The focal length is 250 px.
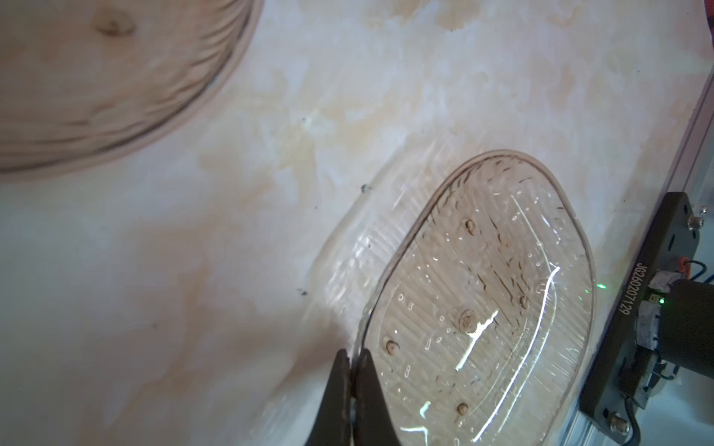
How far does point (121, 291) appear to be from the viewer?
7.3cm

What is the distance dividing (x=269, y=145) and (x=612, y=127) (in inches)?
9.21

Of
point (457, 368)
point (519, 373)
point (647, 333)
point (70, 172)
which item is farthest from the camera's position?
point (647, 333)

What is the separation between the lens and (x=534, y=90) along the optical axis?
140 mm

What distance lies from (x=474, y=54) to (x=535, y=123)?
5.5 centimetres

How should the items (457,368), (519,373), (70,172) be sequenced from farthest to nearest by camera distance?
(519,373) > (457,368) > (70,172)

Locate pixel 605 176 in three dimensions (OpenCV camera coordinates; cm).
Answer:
(18.1, -2.8, 17.8)

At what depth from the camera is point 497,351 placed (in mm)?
140

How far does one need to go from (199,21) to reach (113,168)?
48 millimetres

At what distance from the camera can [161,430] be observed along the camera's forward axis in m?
0.080

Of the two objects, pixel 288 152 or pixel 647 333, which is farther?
pixel 647 333

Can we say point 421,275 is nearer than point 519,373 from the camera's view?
Yes

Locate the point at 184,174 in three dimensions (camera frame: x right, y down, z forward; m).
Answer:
(-0.052, -0.012, 0.077)

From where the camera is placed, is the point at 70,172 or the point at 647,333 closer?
the point at 70,172

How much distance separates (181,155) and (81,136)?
2.3 cm

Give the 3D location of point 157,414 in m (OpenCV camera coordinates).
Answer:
(-0.062, 0.059, 0.079)

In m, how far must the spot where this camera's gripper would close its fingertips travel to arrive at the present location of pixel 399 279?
0.038

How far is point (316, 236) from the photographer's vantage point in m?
0.096

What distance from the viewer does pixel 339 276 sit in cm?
10.1

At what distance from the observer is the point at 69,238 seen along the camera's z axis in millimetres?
68

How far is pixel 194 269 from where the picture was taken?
80mm

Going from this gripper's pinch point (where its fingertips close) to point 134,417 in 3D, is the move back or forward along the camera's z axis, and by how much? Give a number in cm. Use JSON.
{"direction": "back", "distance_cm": 1.7}

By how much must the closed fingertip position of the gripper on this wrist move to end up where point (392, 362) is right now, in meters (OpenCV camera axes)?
(0.019, 0.010, 0.018)

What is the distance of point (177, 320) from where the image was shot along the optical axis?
0.079 meters

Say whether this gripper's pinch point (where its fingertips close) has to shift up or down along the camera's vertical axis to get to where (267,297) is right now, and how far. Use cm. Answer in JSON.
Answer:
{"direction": "up", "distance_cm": 2.4}

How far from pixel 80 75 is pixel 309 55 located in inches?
2.54

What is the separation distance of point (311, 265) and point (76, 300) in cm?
6.7
